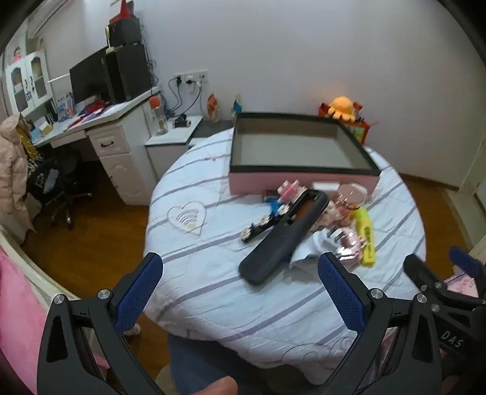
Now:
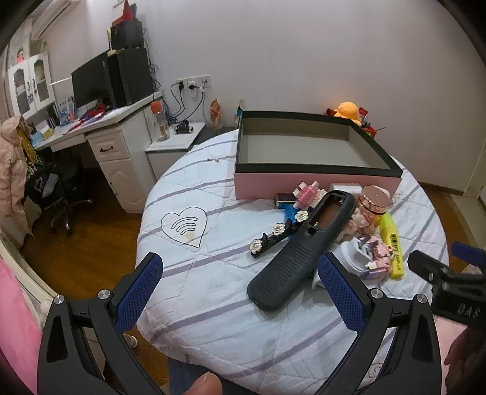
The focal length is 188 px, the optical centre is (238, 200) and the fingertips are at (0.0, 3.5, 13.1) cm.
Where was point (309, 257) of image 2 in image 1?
[286, 243]
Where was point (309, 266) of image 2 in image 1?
[286, 250]
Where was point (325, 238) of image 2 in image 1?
[300, 228]
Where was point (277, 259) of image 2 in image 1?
[261, 244]
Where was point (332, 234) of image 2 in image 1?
[306, 225]
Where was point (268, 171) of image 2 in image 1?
[259, 171]
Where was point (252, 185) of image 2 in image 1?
[244, 183]
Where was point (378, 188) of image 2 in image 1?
[354, 186]
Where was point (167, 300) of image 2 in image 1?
[174, 278]
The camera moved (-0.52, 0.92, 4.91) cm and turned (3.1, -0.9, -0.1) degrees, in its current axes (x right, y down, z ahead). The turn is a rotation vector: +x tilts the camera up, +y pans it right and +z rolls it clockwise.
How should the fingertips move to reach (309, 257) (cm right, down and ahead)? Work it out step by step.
In image 1: (286, 243)
Lens distortion: too large to triangulate
Depth ≈ 15.8 cm
Right of the camera ≈ 6.6 cm
Down from the camera ≈ 5.3 cm
Offset = (right, down, depth) − fingertips = (6.6, 5.3, 15.8) − (0.0, 3.5, 13.1) = (6.6, 1.8, 2.7) cm
Between the fingers? no
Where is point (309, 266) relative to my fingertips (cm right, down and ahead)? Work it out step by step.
In image 1: (286, 250)
Lens distortion: too large to triangulate
Depth ≈ 15.4 cm
Right of the camera ≈ 6.5 cm
Down from the camera ≈ 6.1 cm
Offset = (right, down, depth) − fingertips = (6.5, 6.1, 15.4) − (0.0, 3.5, 13.1) = (6.5, 2.6, 2.3) cm
Between the fingers? no
